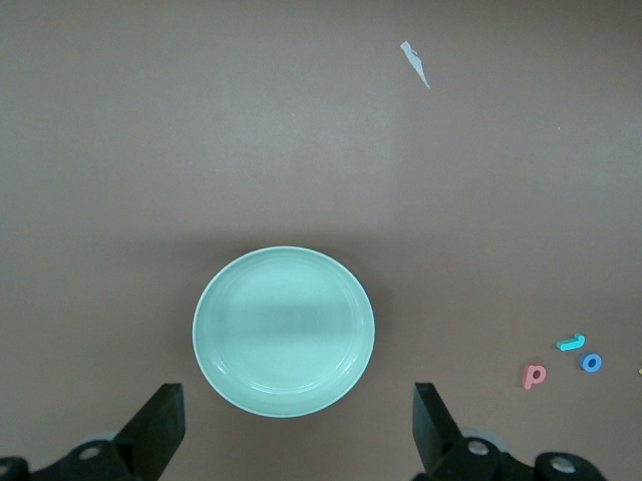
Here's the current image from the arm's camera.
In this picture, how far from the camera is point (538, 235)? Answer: 458 millimetres
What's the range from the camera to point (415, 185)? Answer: 436 millimetres
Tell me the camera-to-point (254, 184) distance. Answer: 421 millimetres
